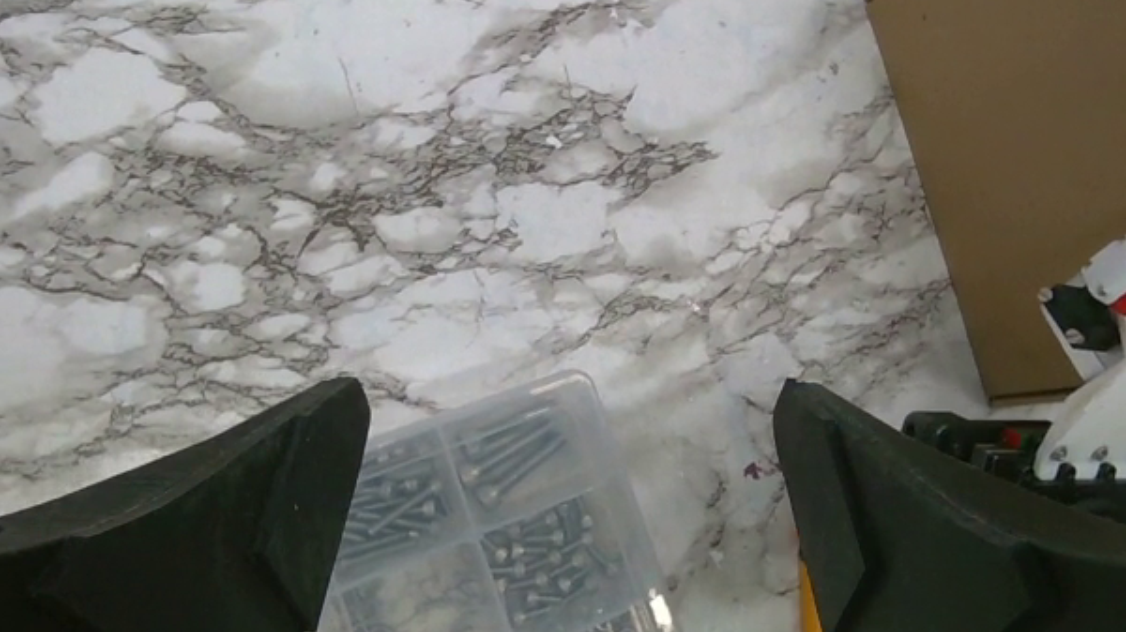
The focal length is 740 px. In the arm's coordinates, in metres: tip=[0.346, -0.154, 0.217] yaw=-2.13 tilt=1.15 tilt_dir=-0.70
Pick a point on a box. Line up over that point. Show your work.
Box: at (498, 616)
Spot straight below the gripper: (460, 454)
Error right in the picture ≈ 0.019 m
Error up in the picture ≈ -0.070 m
Picture right, in the arm's axes = (cos(yaw), sin(yaw)) = (cos(-2.13), sin(-2.13)) = (-0.531, -0.848)
Picture up, in the arm's axes = (-sin(yaw), cos(yaw)) = (0.848, -0.531)
Move = error right × picture right + error up × picture up = 0.019 × (-0.531, -0.848) + (-0.070) × (0.848, -0.531) = (-0.069, 0.021) m
Target = tip + move = (0.346, -0.154) + (-0.069, 0.021) = (0.277, -0.133) m
Length of the move = √((-0.069)² + 0.021²) = 0.072 m
Already lined up (within 0.02 m)? 0.072 ≥ 0.02, so no
